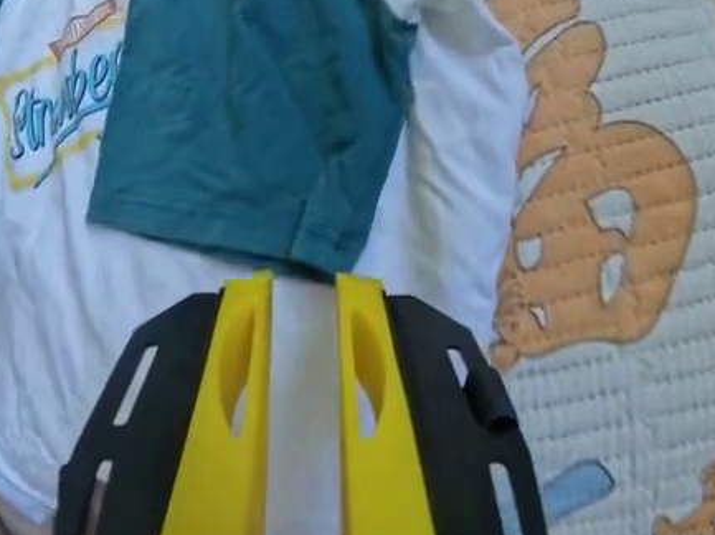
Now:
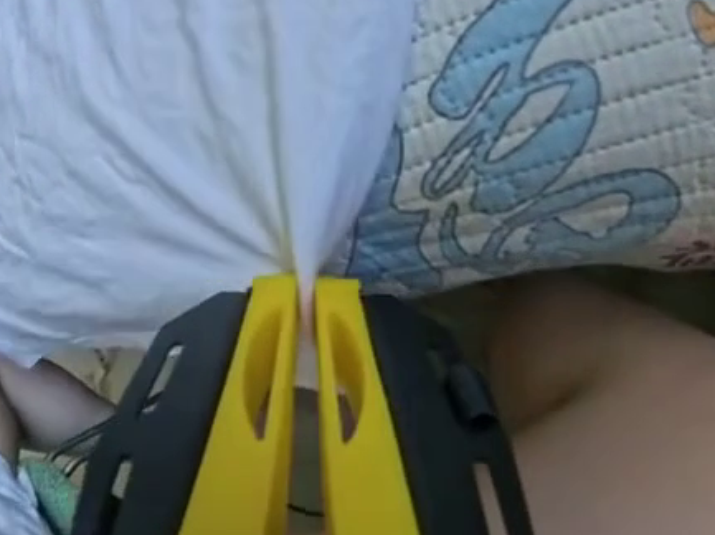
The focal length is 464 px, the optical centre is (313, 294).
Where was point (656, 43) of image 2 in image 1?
out of view
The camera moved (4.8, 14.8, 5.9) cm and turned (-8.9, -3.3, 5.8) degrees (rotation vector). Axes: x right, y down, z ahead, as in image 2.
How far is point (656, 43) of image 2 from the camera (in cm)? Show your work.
Match in image 1: out of view, so can't triangulate
Depth ≈ 11.0 cm
